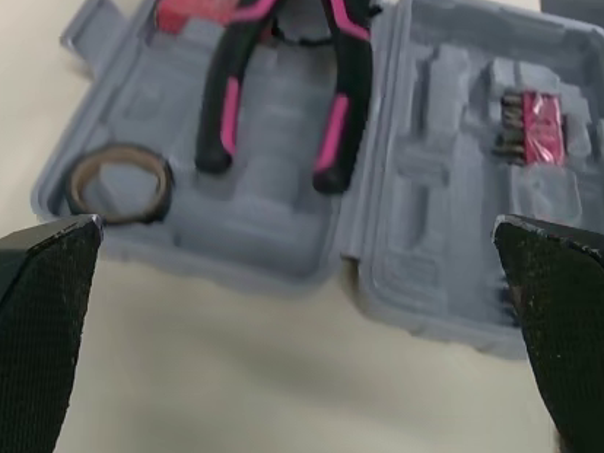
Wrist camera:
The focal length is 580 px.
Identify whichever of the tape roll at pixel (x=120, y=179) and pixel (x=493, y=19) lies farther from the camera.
pixel (x=493, y=19)
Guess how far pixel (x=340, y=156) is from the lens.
about 18.4cm
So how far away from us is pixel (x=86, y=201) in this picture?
about 22.1cm
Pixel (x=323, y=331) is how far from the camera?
about 21.7cm
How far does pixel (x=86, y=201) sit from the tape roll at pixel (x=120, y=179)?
about 1.7cm
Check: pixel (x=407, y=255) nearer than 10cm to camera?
no
